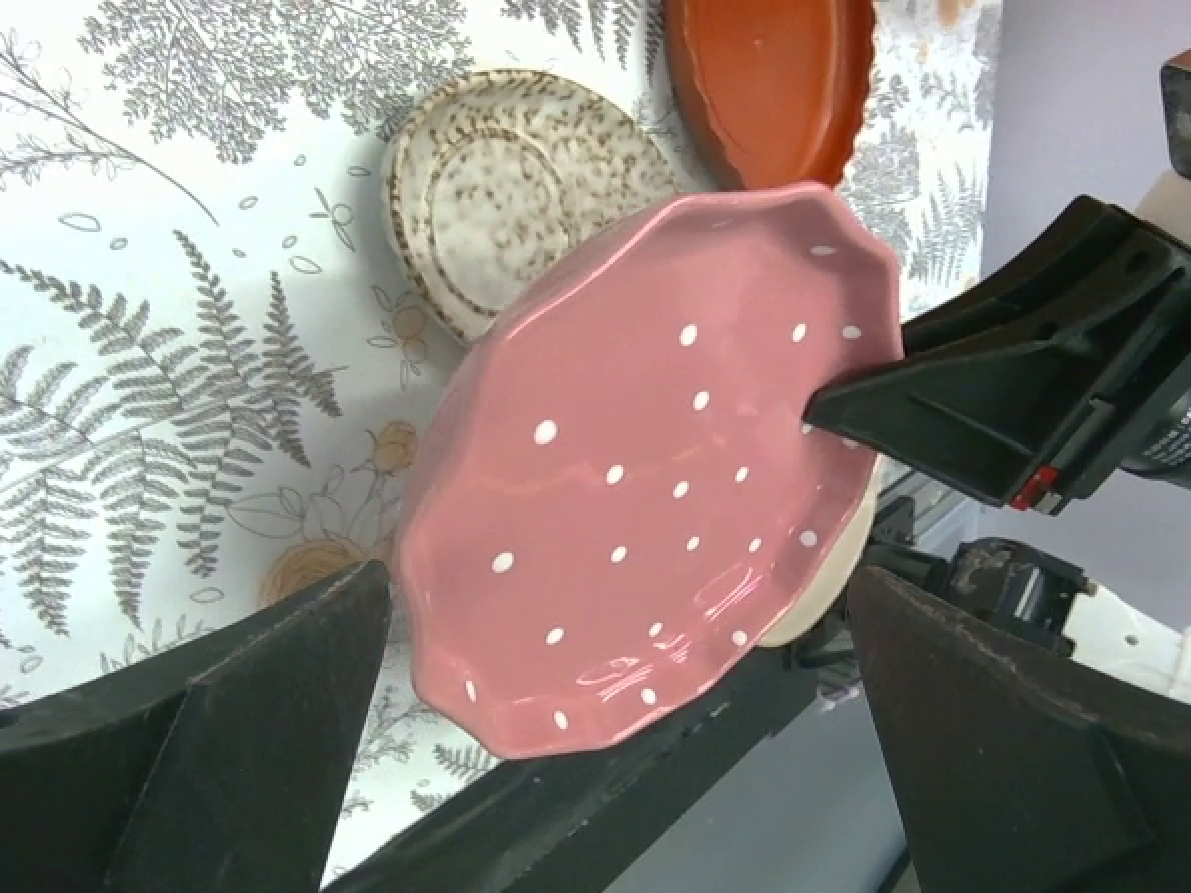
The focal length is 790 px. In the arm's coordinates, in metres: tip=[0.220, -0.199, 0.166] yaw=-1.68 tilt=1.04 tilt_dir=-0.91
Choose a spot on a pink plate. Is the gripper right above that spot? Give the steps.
Pink plate: at (625, 501)
Spot straight below the gripper: (426, 525)
Offset right in the image ≈ 0.076 m
Offset up in the image ≈ -0.009 m (measured parallel to the ground, though from here the point appears above the landing spot)
Image right, in the arm's axes = (cos(yaw), sin(yaw)) = (cos(-1.68), sin(-1.68)) = (-0.109, -0.994)
Image up, in the arm's axes = (-sin(yaw), cos(yaw)) = (0.994, -0.109)
Move = offset right × image right + offset up × image up = 0.076 × (-0.109, -0.994) + (-0.009) × (0.994, -0.109) = (-0.017, -0.075) m
Target = tip + move = (0.220, -0.199) + (-0.017, -0.075) = (0.203, -0.274) m
Distance to move = √((-0.017)² + (-0.075)²) = 0.077 m
Lined up (within 0.02 m)? 0.077 ≥ 0.02, so no
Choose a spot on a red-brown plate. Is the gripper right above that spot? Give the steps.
Red-brown plate: at (771, 75)
Spot straight below the gripper: (426, 525)
Offset right in the image ≈ 0.276 m
Offset up in the image ≈ 0.167 m
Image right, in the arm's axes = (cos(yaw), sin(yaw)) = (cos(-1.68), sin(-1.68)) = (-0.109, -0.994)
Image up, in the arm's axes = (-sin(yaw), cos(yaw)) = (0.994, -0.109)
Move = offset right × image right + offset up × image up = 0.276 × (-0.109, -0.994) + 0.167 × (0.994, -0.109) = (0.136, -0.293) m
Target = tip + move = (0.220, -0.199) + (0.136, -0.293) = (0.356, -0.492) m
Distance to move = √(0.136² + (-0.293)²) = 0.323 m
Lined up (within 0.02 m)? 0.323 ≥ 0.02, so no
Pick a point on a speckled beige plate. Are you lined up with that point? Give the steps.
Speckled beige plate: at (513, 165)
Spot straight below the gripper: (426, 525)
Offset right in the image ≈ 0.101 m
Offset up in the image ≈ 0.102 m
Image right, in the arm's axes = (cos(yaw), sin(yaw)) = (cos(-1.68), sin(-1.68)) = (-0.109, -0.994)
Image up, in the arm's axes = (-sin(yaw), cos(yaw)) = (0.994, -0.109)
Move = offset right × image right + offset up × image up = 0.101 × (-0.109, -0.994) + 0.102 × (0.994, -0.109) = (0.090, -0.112) m
Target = tip + move = (0.220, -0.199) + (0.090, -0.112) = (0.310, -0.311) m
Distance to move = √(0.090² + (-0.112)²) = 0.144 m
Lined up (within 0.02 m)? 0.144 ≥ 0.02, so no
